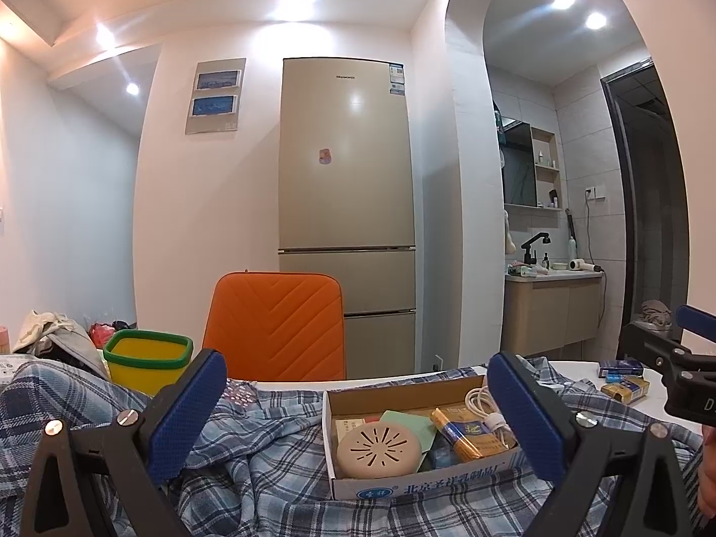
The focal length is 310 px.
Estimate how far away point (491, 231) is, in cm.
132.7
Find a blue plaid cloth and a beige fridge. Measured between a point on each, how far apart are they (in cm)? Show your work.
Blue plaid cloth: pixel (250, 493), depth ≈ 19.9 cm
Beige fridge: pixel (346, 166), depth ≈ 113.6 cm
Difference across the image ≈ 55.7 cm
Depth difference = 113.6 − 19.9 = 93.7 cm
Distance = √(difference across the image² + depth difference²) = √(55.7² + 93.7²) = 109.0 cm
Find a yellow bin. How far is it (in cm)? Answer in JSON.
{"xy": [146, 360], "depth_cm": 33.2}
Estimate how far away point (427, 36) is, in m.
1.439
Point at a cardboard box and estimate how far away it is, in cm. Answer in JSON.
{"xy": [419, 397], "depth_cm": 40.4}
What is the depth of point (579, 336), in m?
1.459
